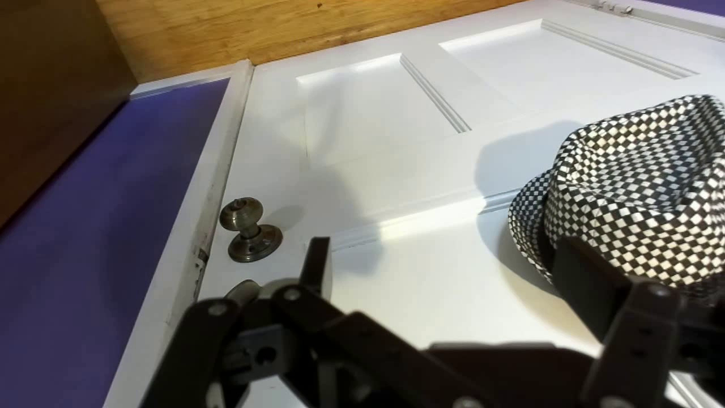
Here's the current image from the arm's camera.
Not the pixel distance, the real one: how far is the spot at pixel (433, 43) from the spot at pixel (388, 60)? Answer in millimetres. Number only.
131
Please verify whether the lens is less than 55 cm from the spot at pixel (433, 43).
no
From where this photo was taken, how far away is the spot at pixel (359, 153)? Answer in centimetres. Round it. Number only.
70
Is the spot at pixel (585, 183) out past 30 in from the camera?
no
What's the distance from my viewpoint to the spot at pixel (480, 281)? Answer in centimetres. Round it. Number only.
42
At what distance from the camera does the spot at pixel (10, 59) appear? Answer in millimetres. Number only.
760
